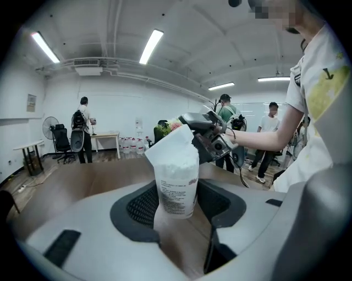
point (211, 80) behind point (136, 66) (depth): 1.27 m
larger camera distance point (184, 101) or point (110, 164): point (184, 101)
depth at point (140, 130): 2.99 m
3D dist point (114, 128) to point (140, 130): 0.91 m
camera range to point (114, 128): 2.50 m
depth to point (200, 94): 4.23 m
